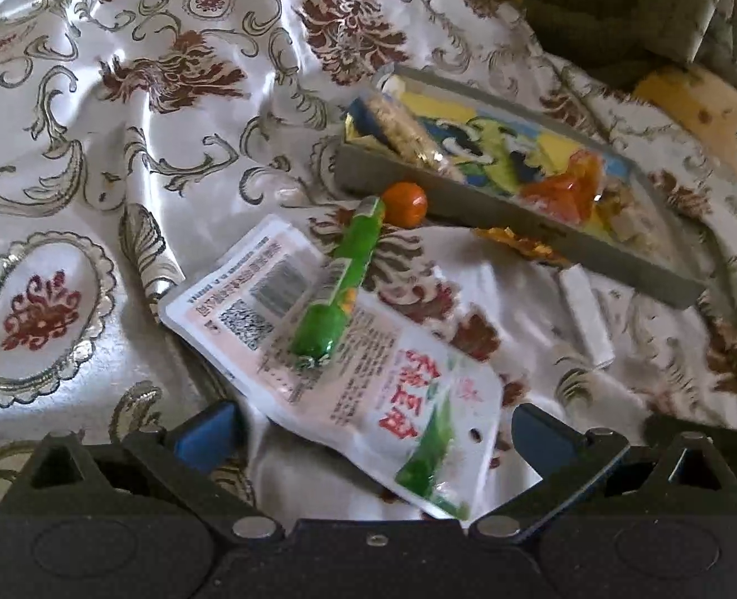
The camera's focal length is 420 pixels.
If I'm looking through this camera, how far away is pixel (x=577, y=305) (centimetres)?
26.1 centimetres
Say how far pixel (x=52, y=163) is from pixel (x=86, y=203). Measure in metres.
0.035 metres
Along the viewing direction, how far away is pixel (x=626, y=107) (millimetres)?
539 millimetres
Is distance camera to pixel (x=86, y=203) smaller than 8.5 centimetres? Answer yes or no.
no
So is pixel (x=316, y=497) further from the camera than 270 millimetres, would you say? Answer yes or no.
no
